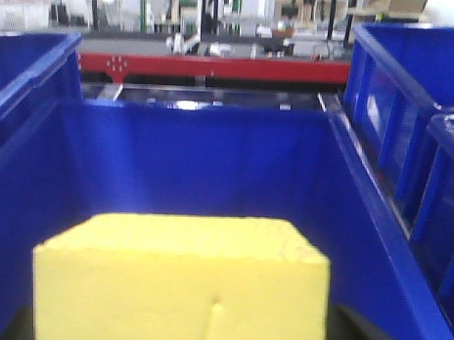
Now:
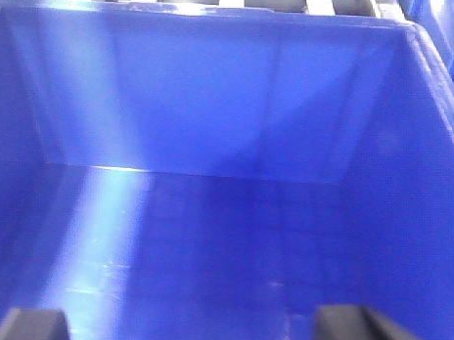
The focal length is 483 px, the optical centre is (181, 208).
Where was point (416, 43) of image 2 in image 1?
[333, 123]
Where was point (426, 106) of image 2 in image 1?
[339, 159]
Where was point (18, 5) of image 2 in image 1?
[68, 103]
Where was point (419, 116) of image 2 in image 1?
[336, 167]
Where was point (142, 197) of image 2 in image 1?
hidden
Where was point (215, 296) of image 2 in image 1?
hidden
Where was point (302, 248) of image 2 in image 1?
hidden
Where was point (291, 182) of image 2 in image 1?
hidden
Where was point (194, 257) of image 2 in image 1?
hidden
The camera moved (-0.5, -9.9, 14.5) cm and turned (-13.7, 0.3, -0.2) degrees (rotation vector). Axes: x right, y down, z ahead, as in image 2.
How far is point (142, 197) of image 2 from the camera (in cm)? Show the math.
Match in image 1: hidden, so can't triangulate
Estimated depth ~ 47.8 cm
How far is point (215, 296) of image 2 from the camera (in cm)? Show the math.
Match in image 1: hidden, so can't triangulate
Estimated depth ~ 40.2 cm
